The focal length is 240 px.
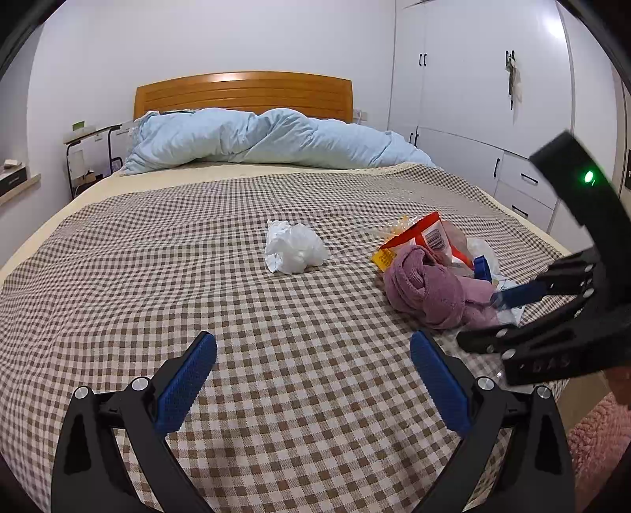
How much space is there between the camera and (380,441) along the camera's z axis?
4.89 inches

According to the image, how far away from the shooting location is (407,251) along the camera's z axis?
0.686 ft

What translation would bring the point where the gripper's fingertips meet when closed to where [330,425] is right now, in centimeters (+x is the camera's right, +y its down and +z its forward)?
(1.2, 7.1, 0.5)

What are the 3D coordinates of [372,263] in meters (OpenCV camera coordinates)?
(0.080, -0.003, 0.315)

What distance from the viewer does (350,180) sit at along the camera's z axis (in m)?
0.699

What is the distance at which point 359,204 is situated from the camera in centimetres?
50.2

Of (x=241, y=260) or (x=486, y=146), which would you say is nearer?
(x=241, y=260)

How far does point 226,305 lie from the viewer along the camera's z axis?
22.0 centimetres

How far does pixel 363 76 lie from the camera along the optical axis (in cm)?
165.4

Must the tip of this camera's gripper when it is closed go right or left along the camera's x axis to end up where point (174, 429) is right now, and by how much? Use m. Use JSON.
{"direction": "left", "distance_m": 0.046}

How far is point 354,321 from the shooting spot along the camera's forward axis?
0.217 meters

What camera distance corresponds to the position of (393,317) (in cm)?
22.9

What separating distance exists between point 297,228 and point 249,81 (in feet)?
5.838

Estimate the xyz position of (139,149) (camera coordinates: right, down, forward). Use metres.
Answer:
(-0.826, -0.556, 0.848)

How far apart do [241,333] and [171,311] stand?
7.5 cm

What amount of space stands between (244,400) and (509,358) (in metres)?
0.163

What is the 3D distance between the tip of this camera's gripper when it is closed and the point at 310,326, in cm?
7.9

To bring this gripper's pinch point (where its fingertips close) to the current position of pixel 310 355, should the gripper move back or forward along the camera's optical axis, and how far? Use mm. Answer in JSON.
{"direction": "forward", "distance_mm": 52}

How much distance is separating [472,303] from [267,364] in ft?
0.669

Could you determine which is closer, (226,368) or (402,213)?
(226,368)

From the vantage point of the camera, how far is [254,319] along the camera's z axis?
208 mm

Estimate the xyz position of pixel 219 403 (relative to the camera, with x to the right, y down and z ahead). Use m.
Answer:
(-0.065, 0.096, 0.141)

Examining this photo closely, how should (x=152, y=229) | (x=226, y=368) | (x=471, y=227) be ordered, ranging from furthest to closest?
(x=471, y=227), (x=152, y=229), (x=226, y=368)

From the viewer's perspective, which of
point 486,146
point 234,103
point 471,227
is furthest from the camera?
point 234,103

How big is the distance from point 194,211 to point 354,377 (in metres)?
0.445

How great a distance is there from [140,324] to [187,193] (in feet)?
1.577

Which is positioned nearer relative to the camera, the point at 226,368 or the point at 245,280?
the point at 226,368
